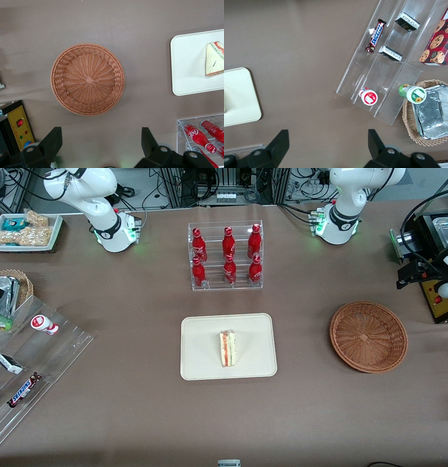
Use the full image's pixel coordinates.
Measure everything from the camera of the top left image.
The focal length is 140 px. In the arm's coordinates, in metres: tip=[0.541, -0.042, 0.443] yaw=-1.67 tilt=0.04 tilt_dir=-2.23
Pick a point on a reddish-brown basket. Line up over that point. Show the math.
Reddish-brown basket: pixel (87, 79)
Going straight down, the gripper lands at: (106, 79)
Offset right in the image ≈ -0.078 m
Offset up in the image ≈ 0.001 m
Image right, in the arm's axes = (cos(yaw), sin(yaw)) = (cos(-1.67), sin(-1.67)) = (-0.099, -0.995)
Image up, in the arm's axes = (-sin(yaw), cos(yaw)) = (0.995, -0.099)
Move = offset right * image right + offset up * image up = -0.078 * (-0.099, -0.995) + 0.001 * (0.995, -0.099) = (0.009, 0.078) m
Goal = tip + move = (0.541, -0.042) + (0.009, 0.078) = (0.550, 0.036) m
Length of the move = sqrt(0.009^2 + 0.078^2) = 0.079 m
Lined up before the move (within 0.02 m)? 0.079 >= 0.02, so no
